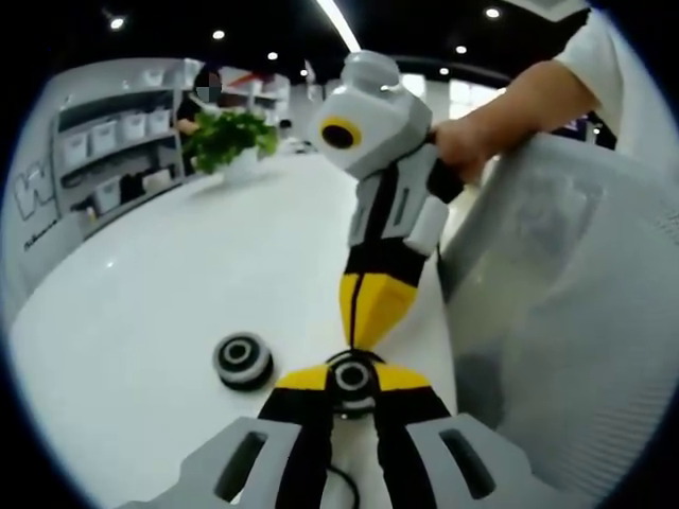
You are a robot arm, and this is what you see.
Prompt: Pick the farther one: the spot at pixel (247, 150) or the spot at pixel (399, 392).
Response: the spot at pixel (247, 150)

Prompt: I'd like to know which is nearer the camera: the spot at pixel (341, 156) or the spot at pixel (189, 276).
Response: the spot at pixel (341, 156)

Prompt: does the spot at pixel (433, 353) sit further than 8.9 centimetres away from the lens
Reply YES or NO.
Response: YES

